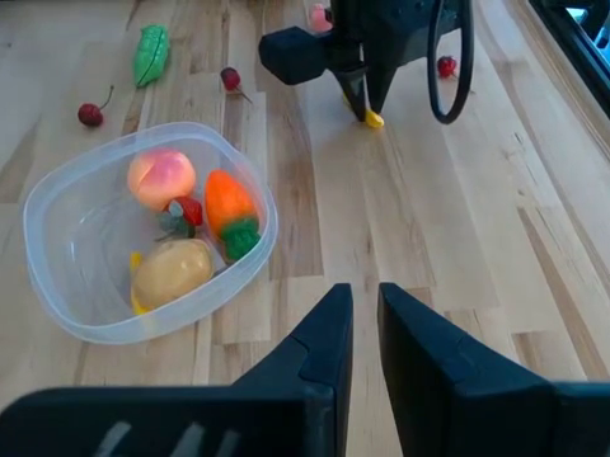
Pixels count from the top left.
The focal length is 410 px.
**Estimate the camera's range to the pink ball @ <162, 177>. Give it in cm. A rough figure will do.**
Depth: 32cm.

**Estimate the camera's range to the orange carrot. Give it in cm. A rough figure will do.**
Depth: 32cm.

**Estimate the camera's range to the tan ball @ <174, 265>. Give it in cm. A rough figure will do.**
Depth: 29cm.

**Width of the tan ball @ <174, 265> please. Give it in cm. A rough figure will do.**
My estimate is 4cm.

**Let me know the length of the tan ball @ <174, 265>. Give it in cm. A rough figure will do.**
Maybe 6cm.

